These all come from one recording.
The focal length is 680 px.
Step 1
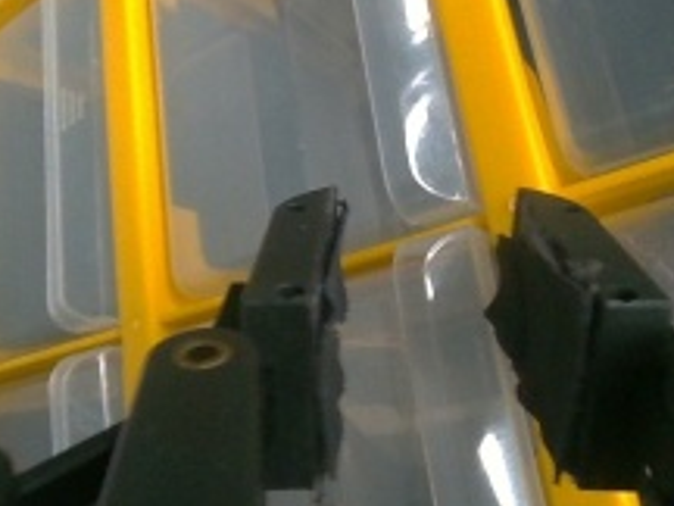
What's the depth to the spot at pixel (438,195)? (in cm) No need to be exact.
12cm
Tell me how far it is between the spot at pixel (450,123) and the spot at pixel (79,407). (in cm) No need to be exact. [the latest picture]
11cm
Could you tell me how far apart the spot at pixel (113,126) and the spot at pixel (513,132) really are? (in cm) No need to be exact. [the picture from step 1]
11cm
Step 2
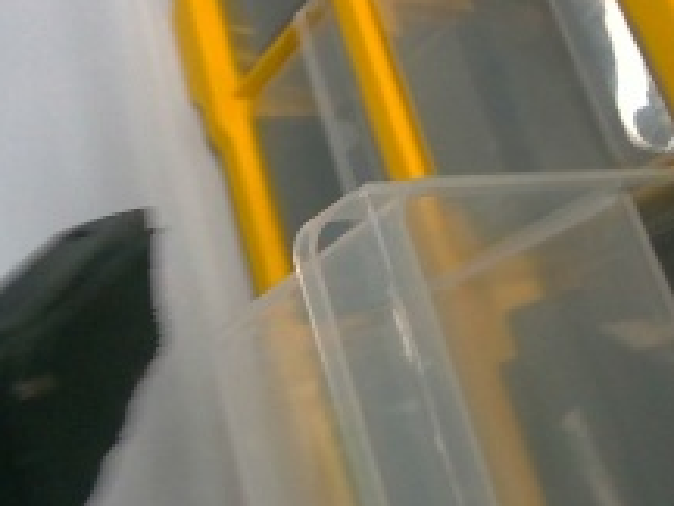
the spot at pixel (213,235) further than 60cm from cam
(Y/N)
N
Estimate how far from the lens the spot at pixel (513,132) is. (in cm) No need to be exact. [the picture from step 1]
11cm
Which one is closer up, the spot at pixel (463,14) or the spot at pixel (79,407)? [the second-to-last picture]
the spot at pixel (463,14)
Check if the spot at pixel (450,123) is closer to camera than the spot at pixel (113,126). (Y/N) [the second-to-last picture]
Y
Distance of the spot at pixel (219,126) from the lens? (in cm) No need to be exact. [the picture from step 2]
31cm
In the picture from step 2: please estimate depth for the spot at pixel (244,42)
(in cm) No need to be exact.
31cm
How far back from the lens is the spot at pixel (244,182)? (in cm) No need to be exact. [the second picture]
30cm
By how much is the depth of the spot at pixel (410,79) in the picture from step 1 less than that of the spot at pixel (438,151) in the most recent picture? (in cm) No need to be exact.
10cm
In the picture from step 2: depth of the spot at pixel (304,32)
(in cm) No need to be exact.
25cm
